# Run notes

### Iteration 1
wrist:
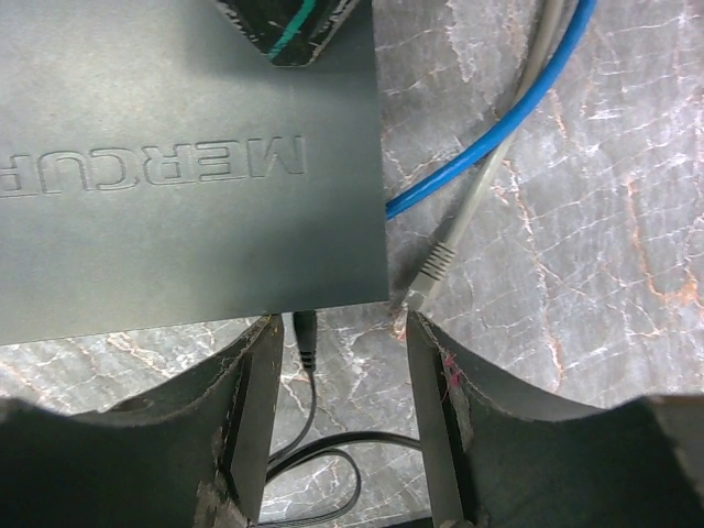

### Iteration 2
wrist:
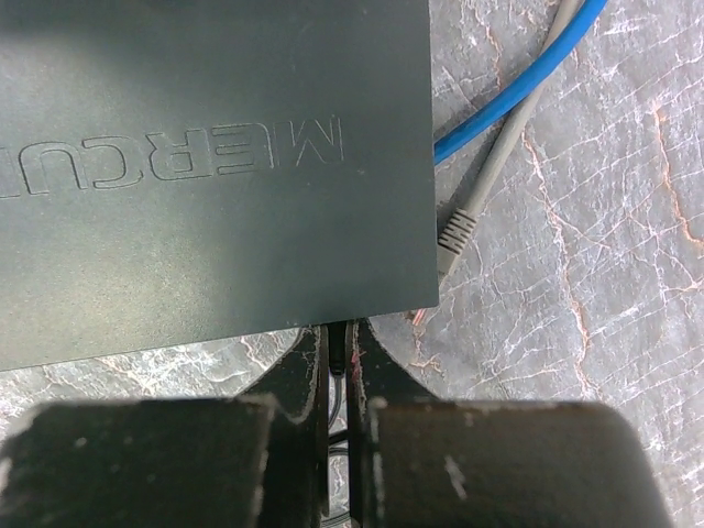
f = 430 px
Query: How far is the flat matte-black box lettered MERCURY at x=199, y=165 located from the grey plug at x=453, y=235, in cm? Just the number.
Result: 9.0
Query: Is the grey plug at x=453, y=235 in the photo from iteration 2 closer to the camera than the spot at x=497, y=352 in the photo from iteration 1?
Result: yes
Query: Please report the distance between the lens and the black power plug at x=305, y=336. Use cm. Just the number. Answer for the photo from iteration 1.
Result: 14.8
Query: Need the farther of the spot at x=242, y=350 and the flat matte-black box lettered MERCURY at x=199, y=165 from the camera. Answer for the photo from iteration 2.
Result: spot at x=242, y=350
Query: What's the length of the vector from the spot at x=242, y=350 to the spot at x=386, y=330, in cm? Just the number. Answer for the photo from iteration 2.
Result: 5.4
